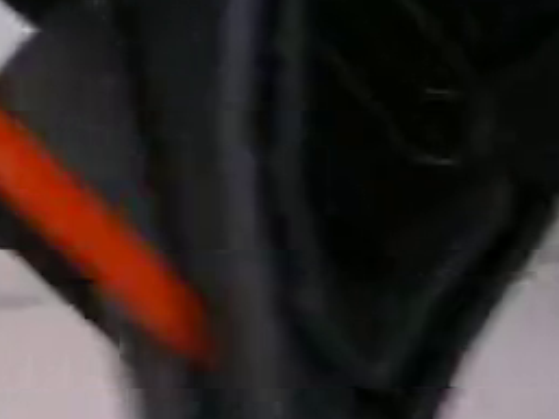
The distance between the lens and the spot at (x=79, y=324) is 87.1 centimeters.
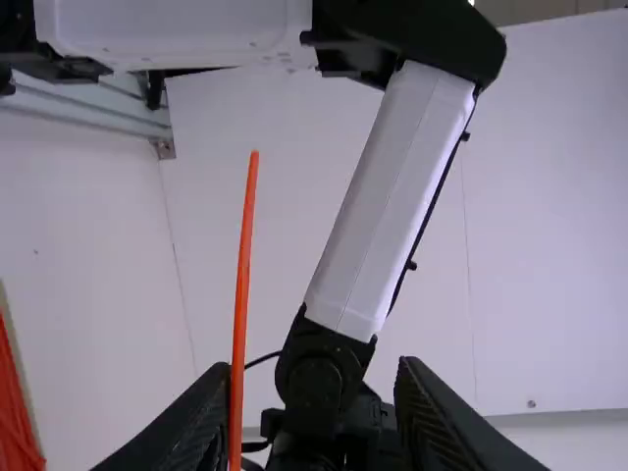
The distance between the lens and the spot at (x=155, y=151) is 77.6 centimeters.
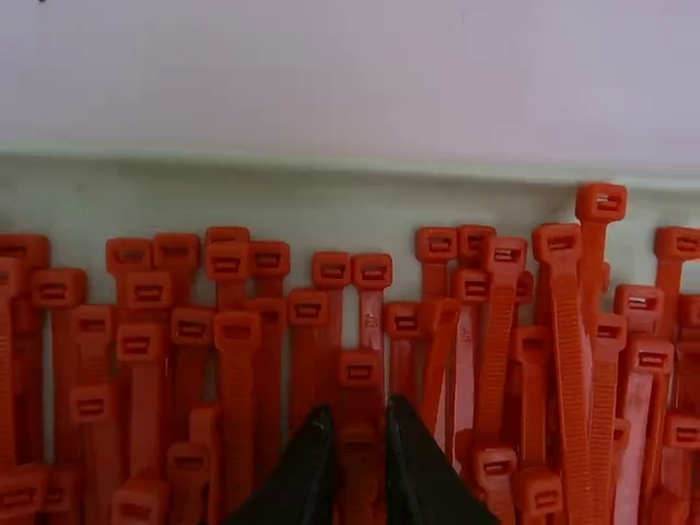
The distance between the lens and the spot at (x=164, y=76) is 10.4 centimeters.
